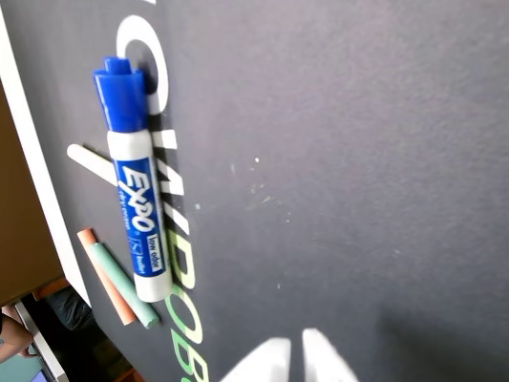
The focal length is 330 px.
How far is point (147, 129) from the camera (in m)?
0.144
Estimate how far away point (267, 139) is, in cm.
10.3
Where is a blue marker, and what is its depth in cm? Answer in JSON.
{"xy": [119, 85], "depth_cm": 12.8}
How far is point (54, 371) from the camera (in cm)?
136.1
